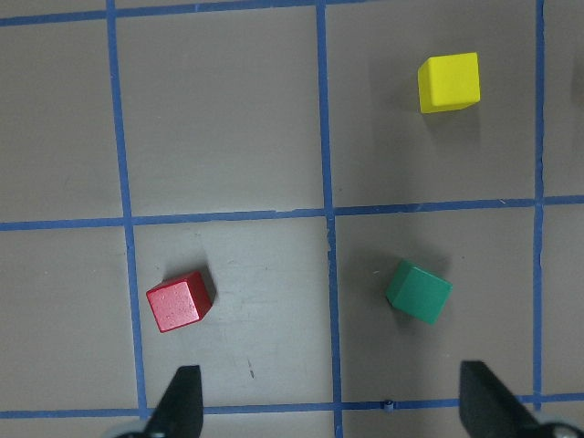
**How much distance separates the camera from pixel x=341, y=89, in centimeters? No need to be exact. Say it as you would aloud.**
Forty-seven centimetres

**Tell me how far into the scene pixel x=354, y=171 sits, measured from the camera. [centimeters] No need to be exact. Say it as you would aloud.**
Forty-eight centimetres

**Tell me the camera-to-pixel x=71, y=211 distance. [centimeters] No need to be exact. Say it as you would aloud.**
Fifty centimetres

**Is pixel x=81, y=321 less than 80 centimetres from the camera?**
Yes

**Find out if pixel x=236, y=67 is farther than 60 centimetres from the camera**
No

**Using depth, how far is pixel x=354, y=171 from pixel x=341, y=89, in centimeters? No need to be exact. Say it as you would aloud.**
Nine centimetres

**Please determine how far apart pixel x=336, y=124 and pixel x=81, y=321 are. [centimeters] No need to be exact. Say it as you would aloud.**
Thirty-eight centimetres

